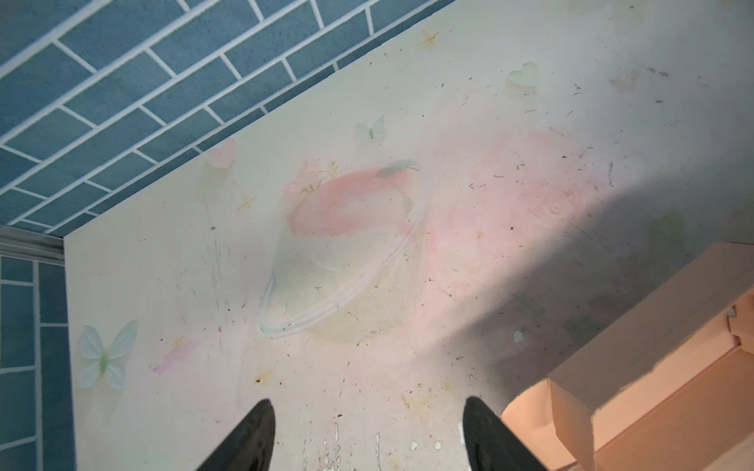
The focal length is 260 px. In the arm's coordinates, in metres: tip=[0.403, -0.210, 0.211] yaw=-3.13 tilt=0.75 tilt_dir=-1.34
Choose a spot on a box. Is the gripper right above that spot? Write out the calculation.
Box: pixel (653, 367)
Going straight down, the gripper lands at: (401, 358)
Gap right in the image: about 0.152 m
Gap up in the image: about 0.006 m (measured in the arm's xy plane; from this camera angle, the point appears below the landing spot)
Image right, in the arm's axes = (cos(yaw), sin(yaw)) = (cos(-3.13), sin(-3.13)) = (-1.000, -0.012)
Image up, in the arm's axes = (-sin(yaw), cos(yaw)) = (0.012, -1.000)
Move = gap right * image right + gap up * image up = 0.152 * (-1.000, -0.012) + 0.006 * (0.012, -1.000) = (-0.152, -0.008) m
Goal = tip + move = (0.403, -0.210) + (-0.152, -0.008) = (0.251, -0.218) m
Length of the move = sqrt((-0.152)^2 + (-0.008)^2) = 0.152 m
Lined up (within 0.02 m)? 0.152 >= 0.02, so no
